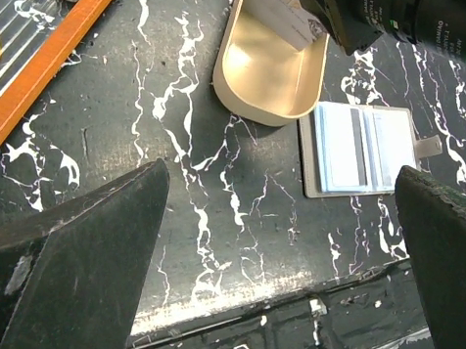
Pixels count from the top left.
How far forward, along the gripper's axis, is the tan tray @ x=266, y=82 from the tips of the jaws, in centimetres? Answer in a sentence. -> The approach-axis offset between the TCP and the tan tray @ x=266, y=82 is 21.0 centimetres.
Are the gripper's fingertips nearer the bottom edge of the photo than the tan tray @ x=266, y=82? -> Yep.
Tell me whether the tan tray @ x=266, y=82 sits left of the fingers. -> yep
